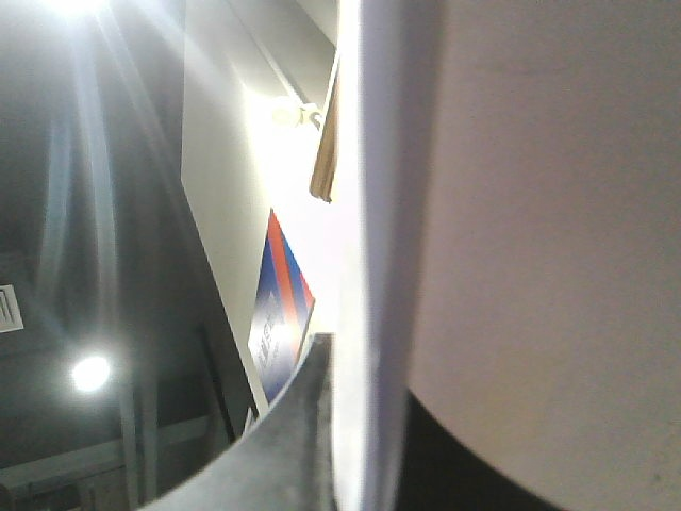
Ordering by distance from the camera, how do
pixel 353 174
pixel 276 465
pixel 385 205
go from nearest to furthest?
pixel 276 465 → pixel 353 174 → pixel 385 205

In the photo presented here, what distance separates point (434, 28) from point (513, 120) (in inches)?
2.70

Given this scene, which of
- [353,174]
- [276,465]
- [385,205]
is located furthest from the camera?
[385,205]

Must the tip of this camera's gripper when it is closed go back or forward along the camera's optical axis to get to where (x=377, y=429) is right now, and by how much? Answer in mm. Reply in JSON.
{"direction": "back", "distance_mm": 41}

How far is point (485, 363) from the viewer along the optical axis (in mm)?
298

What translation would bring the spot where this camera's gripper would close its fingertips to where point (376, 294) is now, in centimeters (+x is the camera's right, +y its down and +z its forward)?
(1.3, -0.8, 8.7)

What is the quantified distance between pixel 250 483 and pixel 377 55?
14.9 cm

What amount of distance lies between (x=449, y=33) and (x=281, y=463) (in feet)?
0.917

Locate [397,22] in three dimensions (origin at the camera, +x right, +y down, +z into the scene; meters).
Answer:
(0.021, -0.081, 0.199)

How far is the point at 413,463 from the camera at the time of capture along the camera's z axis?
70 millimetres

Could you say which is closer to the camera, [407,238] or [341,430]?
[341,430]

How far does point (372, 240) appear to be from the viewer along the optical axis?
17.6 centimetres

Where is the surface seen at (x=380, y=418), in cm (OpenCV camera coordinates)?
(0.6, 2.8, 8.2)

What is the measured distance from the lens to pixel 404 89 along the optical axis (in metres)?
0.214

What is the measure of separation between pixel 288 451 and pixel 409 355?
22.0 cm

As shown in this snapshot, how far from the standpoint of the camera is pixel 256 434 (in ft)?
0.247

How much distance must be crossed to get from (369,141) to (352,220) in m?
0.086

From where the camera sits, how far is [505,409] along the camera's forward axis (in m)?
0.297

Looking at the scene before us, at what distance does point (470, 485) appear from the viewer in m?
0.065

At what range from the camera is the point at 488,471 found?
2.72 inches

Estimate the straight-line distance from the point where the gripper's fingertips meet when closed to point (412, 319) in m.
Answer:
0.180

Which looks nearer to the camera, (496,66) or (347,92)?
(347,92)

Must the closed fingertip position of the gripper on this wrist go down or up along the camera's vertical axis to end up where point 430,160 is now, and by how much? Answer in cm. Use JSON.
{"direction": "up", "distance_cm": 7.9}

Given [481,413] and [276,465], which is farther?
[481,413]

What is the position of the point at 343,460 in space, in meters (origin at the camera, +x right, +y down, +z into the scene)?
(0.000, 0.034, 0.082)

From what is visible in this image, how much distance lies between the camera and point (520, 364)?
0.988 feet

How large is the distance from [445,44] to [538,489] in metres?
0.250
